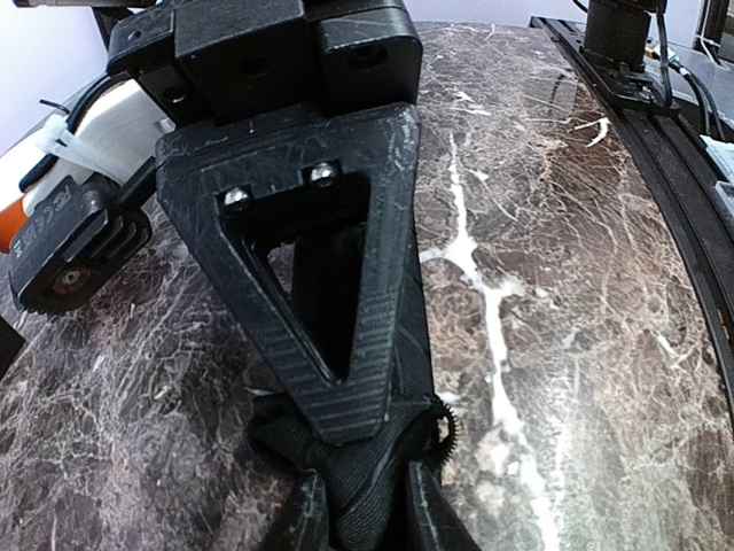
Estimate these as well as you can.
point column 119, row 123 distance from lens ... 99mm
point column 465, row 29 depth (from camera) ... 394mm
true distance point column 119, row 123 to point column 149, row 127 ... 10mm
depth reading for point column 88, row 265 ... 111mm
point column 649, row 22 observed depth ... 230mm
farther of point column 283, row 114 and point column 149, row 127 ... point column 149, row 127
